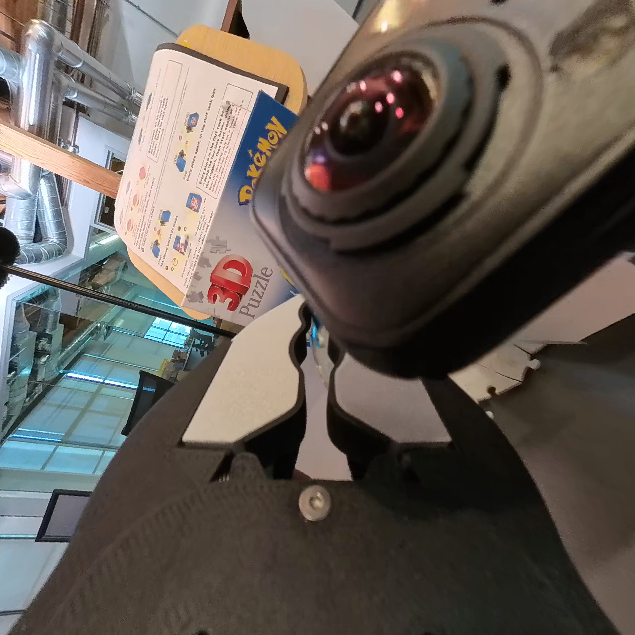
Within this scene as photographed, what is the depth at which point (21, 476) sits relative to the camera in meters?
3.733

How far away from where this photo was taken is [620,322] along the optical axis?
0.128 meters

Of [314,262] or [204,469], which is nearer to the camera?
[314,262]

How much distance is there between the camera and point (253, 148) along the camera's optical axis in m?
0.222

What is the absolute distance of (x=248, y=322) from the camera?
0.876 feet

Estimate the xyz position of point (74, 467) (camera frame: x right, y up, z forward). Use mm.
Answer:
(-3875, -2396, 4256)

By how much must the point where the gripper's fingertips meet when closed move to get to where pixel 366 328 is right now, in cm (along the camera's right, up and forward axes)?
(0.6, -1.2, -10.8)

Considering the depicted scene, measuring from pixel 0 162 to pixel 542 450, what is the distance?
411.6 cm

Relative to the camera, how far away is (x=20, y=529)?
3501mm

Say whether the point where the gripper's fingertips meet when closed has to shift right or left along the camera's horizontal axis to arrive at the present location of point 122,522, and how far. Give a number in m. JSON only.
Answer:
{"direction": "left", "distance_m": 0.037}

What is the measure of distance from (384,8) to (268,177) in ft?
0.100

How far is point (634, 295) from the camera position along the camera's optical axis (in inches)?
5.00

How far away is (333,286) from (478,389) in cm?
18.0

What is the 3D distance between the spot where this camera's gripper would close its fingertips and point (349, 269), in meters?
0.109

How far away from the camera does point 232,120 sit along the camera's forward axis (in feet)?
1.068

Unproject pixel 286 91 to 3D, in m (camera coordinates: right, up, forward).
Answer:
(-0.034, 0.244, 0.287)

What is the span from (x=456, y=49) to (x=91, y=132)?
4533 millimetres

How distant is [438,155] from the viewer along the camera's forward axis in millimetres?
28

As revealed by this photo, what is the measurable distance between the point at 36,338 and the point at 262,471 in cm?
590.7

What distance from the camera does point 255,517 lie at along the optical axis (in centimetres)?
4.7

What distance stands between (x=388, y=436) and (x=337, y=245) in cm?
5.0

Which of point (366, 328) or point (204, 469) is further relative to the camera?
point (204, 469)

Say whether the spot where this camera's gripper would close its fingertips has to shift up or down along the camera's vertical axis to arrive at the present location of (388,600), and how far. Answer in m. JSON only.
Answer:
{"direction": "down", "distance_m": 0.051}

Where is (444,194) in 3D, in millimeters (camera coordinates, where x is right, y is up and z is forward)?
(13, 13, 28)
